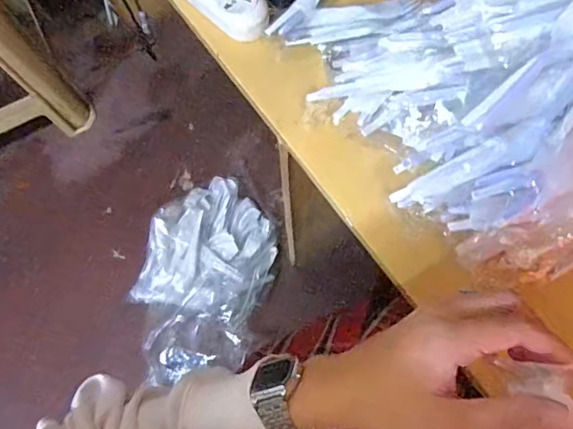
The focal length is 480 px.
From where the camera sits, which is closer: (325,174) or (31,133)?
(325,174)

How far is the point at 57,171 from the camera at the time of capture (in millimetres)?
1166

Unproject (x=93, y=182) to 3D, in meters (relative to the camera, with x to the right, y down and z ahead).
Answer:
(-0.490, -0.081, 1.205)

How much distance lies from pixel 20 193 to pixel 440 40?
1.06 meters

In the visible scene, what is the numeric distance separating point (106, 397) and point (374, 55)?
387 millimetres

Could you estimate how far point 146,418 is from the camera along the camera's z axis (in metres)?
0.32

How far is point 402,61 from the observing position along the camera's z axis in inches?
18.58

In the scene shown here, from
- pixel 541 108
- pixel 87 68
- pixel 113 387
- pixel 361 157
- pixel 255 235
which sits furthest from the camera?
pixel 87 68

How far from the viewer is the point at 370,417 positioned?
26.8 centimetres

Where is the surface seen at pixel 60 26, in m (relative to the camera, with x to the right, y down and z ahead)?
(-0.502, -0.417, 1.048)

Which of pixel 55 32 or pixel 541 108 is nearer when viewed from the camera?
pixel 541 108

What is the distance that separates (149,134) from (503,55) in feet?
3.07

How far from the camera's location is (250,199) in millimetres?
1031

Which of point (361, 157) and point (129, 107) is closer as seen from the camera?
point (361, 157)

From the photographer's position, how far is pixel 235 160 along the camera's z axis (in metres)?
1.11

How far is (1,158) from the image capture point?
3.563 ft

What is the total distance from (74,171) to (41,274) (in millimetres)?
289

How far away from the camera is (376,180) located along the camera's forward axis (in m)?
0.47

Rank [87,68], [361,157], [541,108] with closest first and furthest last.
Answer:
[541,108] < [361,157] < [87,68]

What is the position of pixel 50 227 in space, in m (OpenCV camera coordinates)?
(-0.606, 0.034, 1.218)

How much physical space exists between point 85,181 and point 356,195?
3.043 ft

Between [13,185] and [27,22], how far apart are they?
37.6cm

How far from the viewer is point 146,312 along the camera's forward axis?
94.5cm
